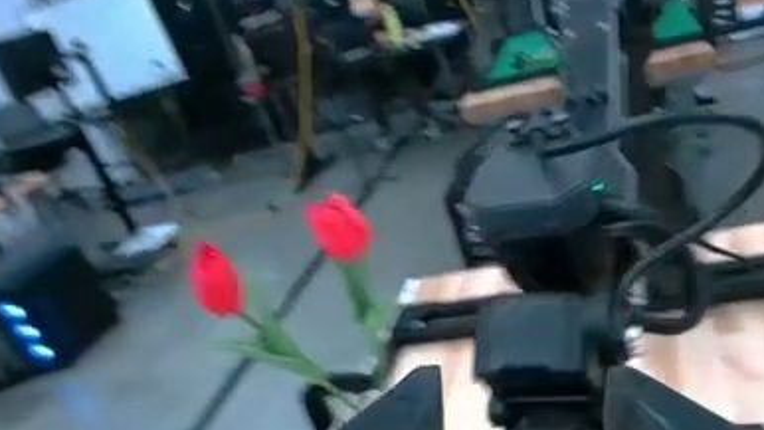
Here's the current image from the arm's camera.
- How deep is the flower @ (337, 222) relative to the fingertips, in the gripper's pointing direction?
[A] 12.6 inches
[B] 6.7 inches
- A
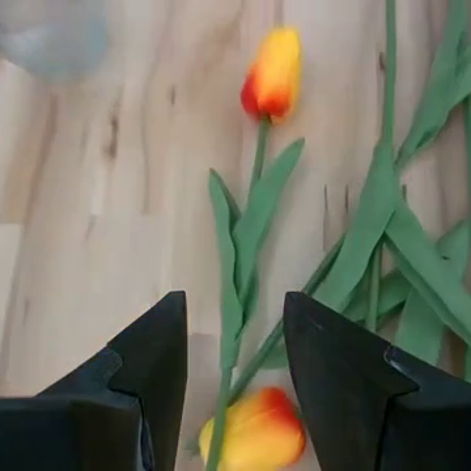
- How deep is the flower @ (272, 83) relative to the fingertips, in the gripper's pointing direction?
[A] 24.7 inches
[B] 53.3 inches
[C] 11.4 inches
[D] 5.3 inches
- D
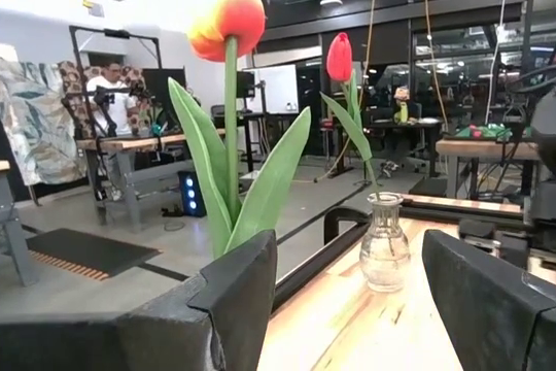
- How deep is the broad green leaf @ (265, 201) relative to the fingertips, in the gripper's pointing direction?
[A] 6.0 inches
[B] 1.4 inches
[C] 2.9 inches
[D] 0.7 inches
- D
